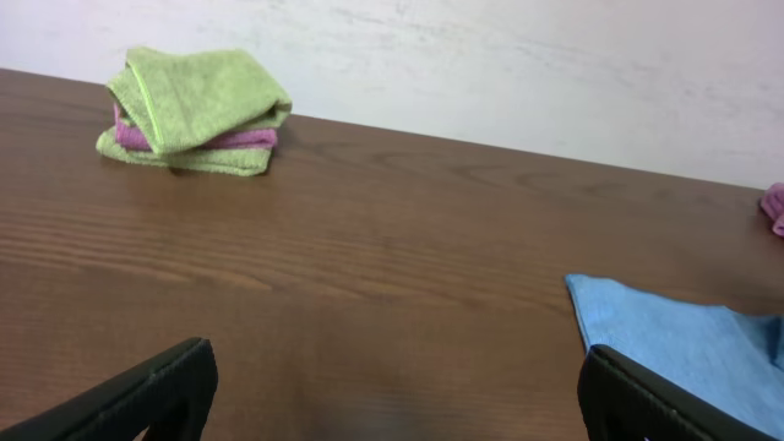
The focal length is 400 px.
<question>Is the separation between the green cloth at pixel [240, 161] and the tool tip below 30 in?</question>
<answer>Yes.</answer>
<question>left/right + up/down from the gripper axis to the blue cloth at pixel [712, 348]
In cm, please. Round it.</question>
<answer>right: 29, down: 19</answer>
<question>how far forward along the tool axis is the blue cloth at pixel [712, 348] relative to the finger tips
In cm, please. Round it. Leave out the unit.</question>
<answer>20</answer>
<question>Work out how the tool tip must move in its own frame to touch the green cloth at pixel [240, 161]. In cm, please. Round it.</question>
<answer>left: 17, down: 6, forward: 34</answer>
